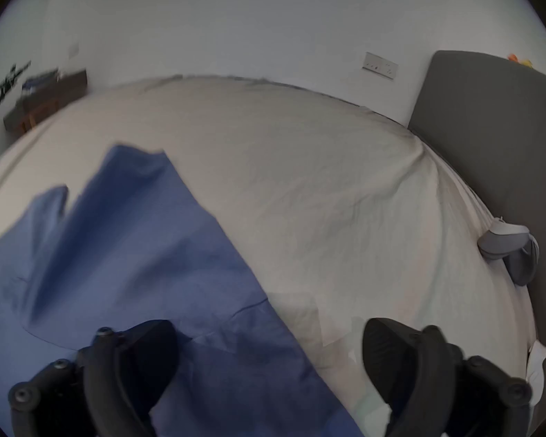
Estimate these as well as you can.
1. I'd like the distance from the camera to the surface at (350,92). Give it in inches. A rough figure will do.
32
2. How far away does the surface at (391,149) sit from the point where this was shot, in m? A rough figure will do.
0.35
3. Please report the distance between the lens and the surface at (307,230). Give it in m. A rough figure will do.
0.15
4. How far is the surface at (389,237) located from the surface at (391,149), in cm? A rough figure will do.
29
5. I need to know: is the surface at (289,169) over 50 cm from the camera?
nope
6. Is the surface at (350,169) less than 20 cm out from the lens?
nope
